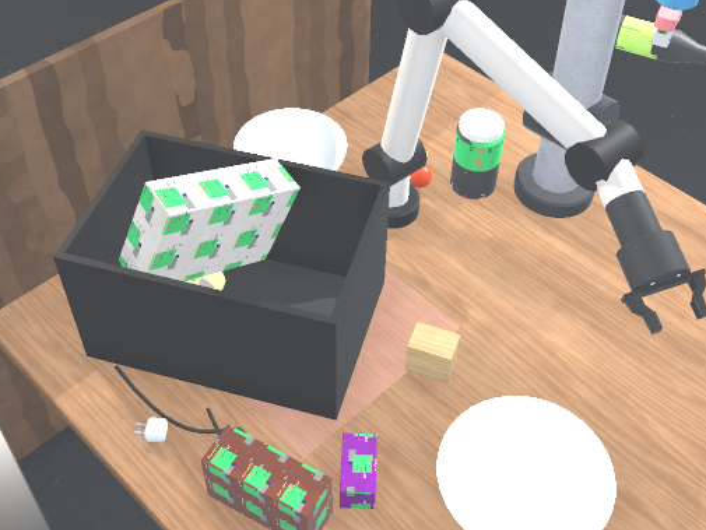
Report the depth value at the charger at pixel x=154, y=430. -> ~125cm
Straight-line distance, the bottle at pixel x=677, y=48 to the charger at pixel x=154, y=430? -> ~108cm
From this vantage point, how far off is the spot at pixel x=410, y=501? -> ~121cm
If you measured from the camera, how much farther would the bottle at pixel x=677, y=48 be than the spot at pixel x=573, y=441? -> ~32cm
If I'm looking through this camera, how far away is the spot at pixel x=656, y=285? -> ~114cm
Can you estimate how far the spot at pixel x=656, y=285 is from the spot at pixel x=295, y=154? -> ~73cm
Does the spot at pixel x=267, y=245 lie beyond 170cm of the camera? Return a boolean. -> False
